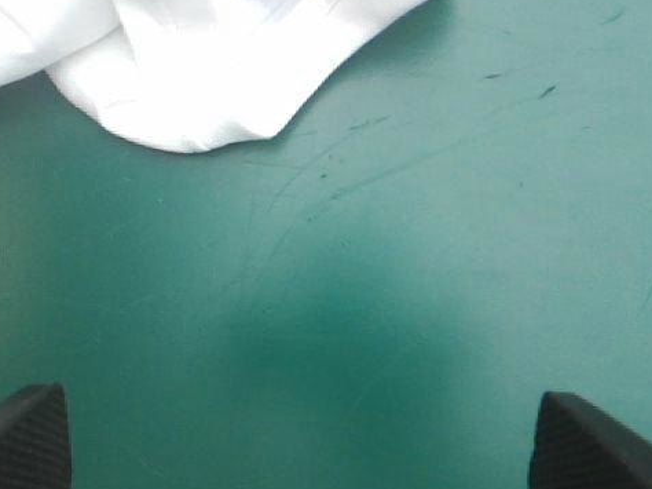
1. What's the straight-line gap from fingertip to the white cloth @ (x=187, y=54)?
It measures 0.15 meters.
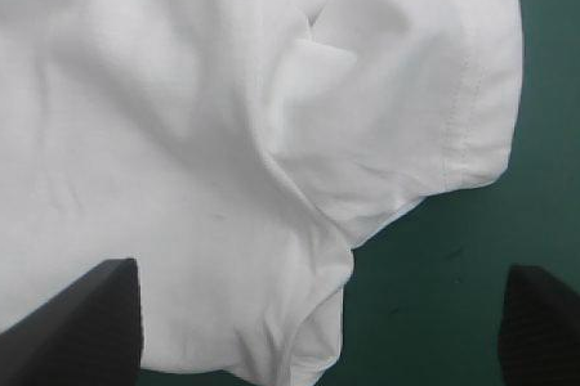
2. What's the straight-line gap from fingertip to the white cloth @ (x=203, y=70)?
It measures 0.13 meters.
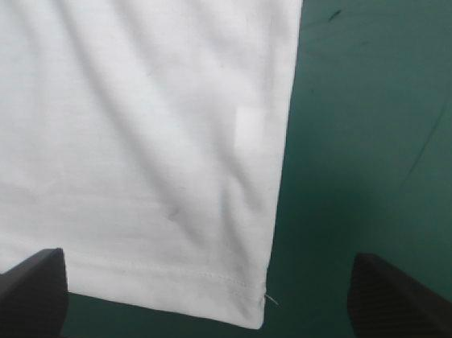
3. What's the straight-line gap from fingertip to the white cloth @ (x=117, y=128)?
It measures 0.10 meters.
